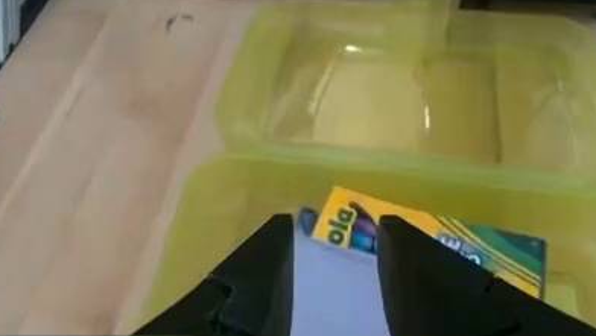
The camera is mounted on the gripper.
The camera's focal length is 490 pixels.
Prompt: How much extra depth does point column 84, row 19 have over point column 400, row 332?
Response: 26.7 centimetres

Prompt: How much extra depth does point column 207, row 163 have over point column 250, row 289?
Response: 17.1 centimetres

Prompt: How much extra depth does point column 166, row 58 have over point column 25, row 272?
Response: 7.8 centimetres

